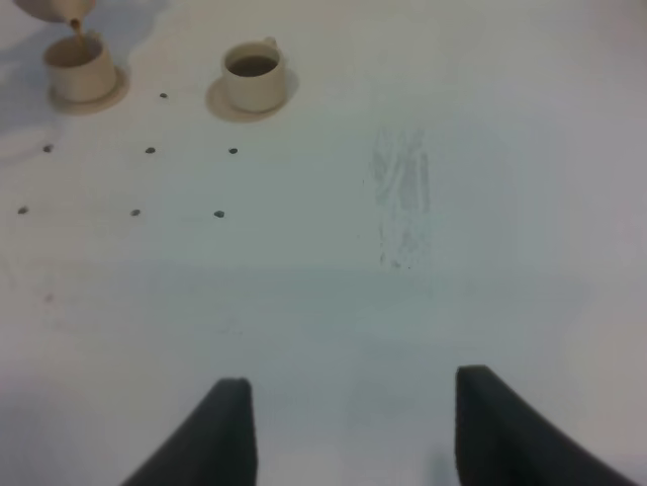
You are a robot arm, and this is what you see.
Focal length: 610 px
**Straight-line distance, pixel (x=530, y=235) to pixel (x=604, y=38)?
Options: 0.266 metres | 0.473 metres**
0.266 metres

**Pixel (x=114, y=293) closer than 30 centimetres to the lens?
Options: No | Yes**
No

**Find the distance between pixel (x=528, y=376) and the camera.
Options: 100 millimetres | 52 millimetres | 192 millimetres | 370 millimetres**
370 millimetres

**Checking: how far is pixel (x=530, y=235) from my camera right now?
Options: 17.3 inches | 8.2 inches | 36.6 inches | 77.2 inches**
17.3 inches

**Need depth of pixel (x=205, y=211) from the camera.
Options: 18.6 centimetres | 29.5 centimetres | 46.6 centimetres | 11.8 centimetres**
46.6 centimetres

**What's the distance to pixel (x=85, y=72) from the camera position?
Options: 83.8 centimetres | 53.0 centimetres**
53.0 centimetres

